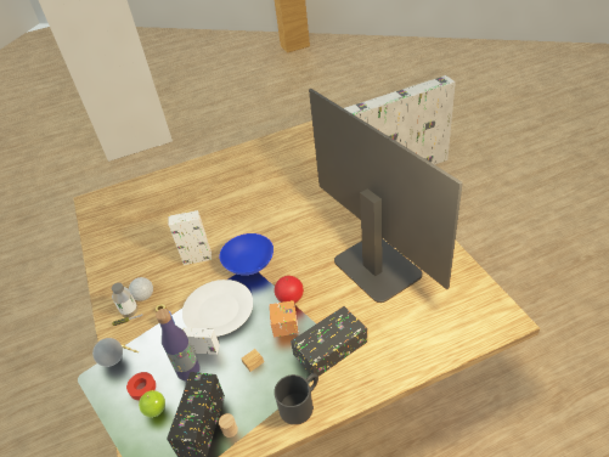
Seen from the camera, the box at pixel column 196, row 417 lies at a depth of 1.2 m.
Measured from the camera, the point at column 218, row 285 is 1.5 m away.
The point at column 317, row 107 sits 1.4 m from the camera.
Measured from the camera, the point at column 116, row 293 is 1.4 m away.
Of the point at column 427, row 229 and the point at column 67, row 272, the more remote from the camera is the point at column 67, row 272.
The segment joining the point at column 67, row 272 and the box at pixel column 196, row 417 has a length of 1.6 m.
